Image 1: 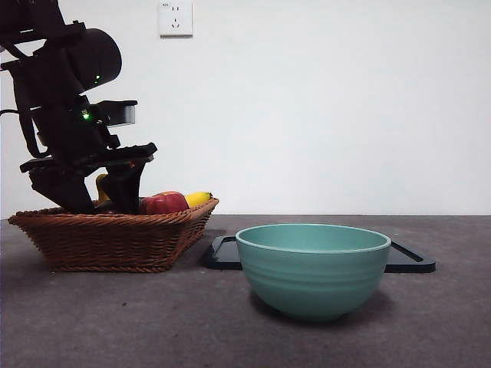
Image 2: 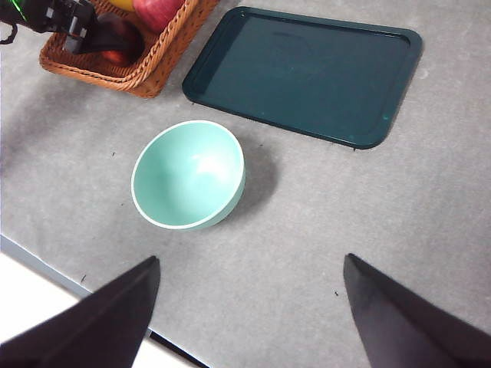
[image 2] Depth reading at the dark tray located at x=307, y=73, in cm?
roughly 42.0 cm
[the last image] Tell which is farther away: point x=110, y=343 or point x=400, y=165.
point x=400, y=165
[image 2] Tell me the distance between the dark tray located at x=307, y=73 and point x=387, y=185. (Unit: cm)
roughly 17.0 cm
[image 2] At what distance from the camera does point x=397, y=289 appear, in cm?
roughly 9.4 cm
